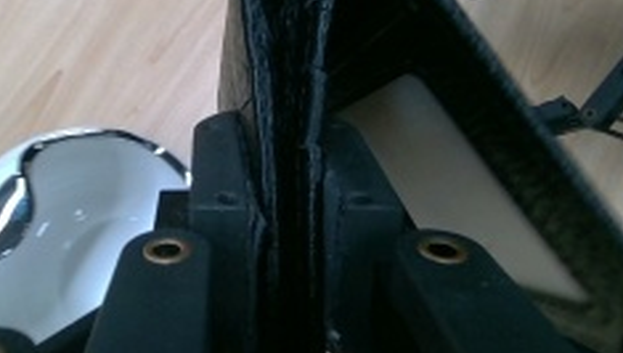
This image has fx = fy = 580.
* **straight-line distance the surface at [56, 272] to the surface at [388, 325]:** 27.8 centimeters
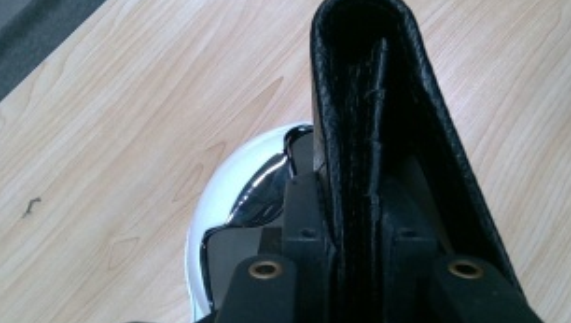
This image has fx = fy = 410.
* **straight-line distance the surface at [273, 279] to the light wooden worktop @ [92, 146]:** 31.2 centimeters
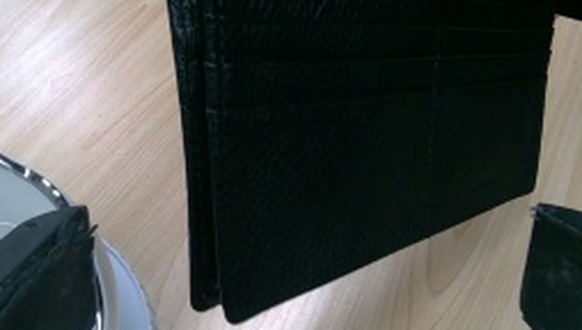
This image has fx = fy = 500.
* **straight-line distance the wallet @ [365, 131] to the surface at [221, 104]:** 5.1 centimeters
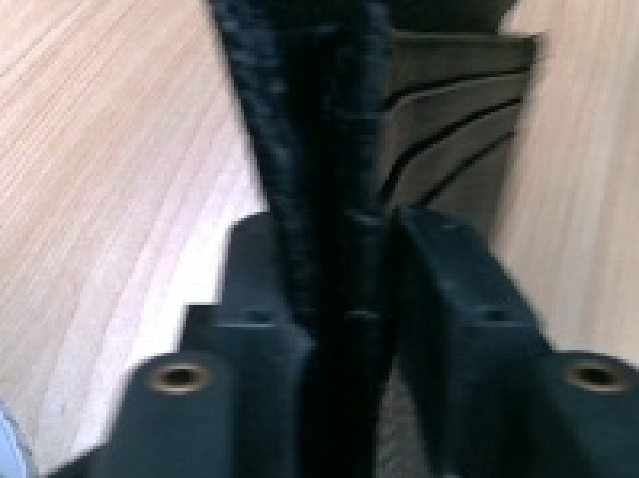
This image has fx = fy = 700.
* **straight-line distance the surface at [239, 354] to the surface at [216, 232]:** 19.8 centimeters
